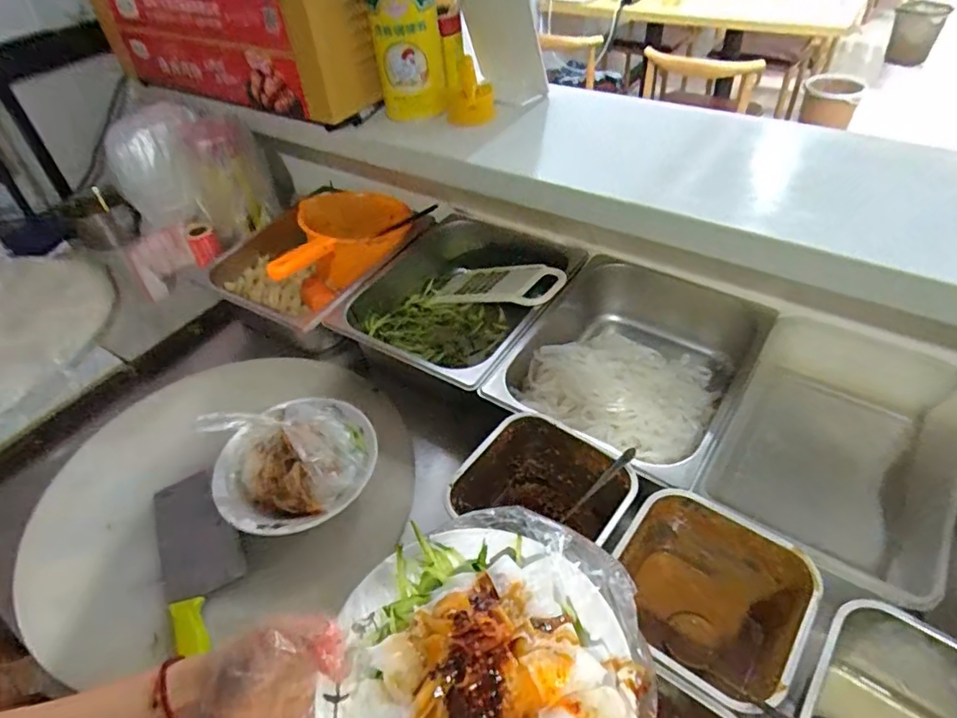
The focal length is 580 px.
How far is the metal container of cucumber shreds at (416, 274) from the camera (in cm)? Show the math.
Edge pixels: (324, 324), (587, 254)
Real size ~ 41.2 cm
Size in the image = sqrt((587 - 324)**2 + (324 - 254)**2) = 272 px
Distance = focal length * real size / size in the image = 580 * 41.2 / 272 = 87.9 cm
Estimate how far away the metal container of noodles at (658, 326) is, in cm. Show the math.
Edge pixels: (525, 331), (723, 427)
Real size ~ 29.0 cm
Size in the image = sqrt((723 - 525)**2 + (427 - 331)**2) = 220 px
Distance = focal length * real size / size in the image = 580 * 29.0 / 220 = 76.5 cm
